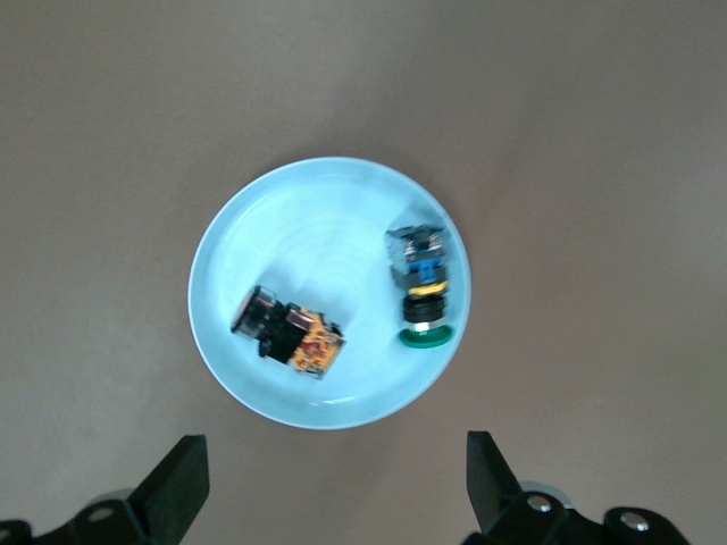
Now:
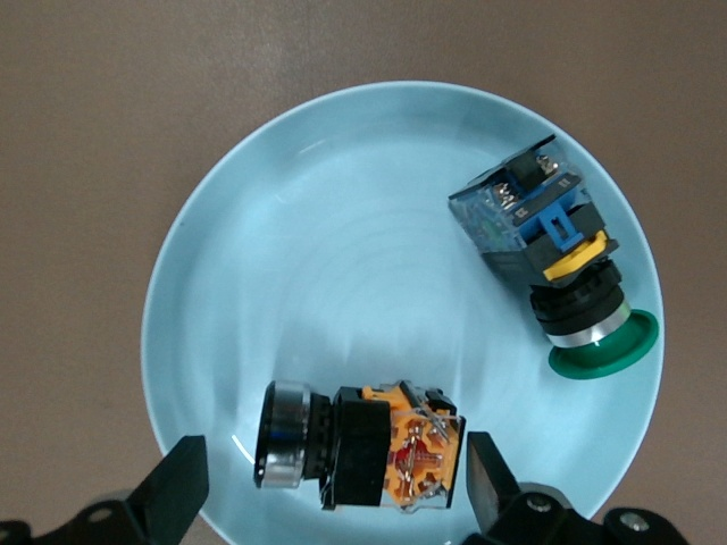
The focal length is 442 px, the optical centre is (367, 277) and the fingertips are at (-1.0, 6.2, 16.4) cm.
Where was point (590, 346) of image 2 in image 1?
[420, 333]
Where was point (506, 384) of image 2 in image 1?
[374, 335]
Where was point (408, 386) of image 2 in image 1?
[323, 316]
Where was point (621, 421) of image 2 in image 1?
[422, 374]
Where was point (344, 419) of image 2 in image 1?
[287, 317]
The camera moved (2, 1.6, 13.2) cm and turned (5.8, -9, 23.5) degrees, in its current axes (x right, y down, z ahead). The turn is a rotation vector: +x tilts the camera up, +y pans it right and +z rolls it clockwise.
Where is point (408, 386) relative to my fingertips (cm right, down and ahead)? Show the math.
Match in image 1: (323, 316)
Lens distortion: small
With the camera's turn undone = (323, 316) rotated by (-5.8, 9, -23.5) degrees = (419, 361)
Shift in y = 361 - 386 = -25 px
Pixels from centre = 361 - 277 = 84 px
Depth = (focal length · move down - pixels from centre · move ahead) / shift = (442 · 1.6 - 84 · 13.2) / (-25) = (707.2 - 1108.8) / (-25) = -401.6 / (-25) = 16.1 cm
Right of the camera = (x - centre x) · depth / focal length = (408 - 367) · 16.1 / 442 = 1.5 cm
Down from the camera = (y - centre y) · depth / focal length = (386 - 277) · 16.1 / 442 = 4.0 cm
From the fingertips = (right, down, depth) - fingertips = (1.5, 4.0, 16.1) - (-1.0, 6.2, 16.4) = (2.5, -2.2, -0.3) cm
Between the fingers? no
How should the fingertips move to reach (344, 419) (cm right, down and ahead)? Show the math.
Match in image 1: (287, 317)
Lens distortion: small
With the camera's turn undone = (287, 317) rotated by (-5.8, 9, -23.5) degrees = (386, 376)
Shift in y = 376 - 419 = -43 px
Pixels from centre = 376 - 277 = 99 px
Depth = (focal length · move down - pixels from centre · move ahead) / shift = (442 · 1.6 - 99 · 13.2) / (-43) = (707.2 - 1306.8) / (-43) = -599.6 / (-43) = 13.9 cm
Right of the camera = (x - centre x) · depth / focal length = (344 - 367) · 13.9 / 442 = -0.7 cm
Down from the camera = (y - centre y) · depth / focal length = (419 - 277) · 13.9 / 442 = 4.5 cm
From the fingertips = (right, down, depth) - fingertips = (-0.7, 4.5, 13.9) - (-1.0, 6.2, 16.4) = (0.3, -1.7, -2.5) cm
Between the fingers? no
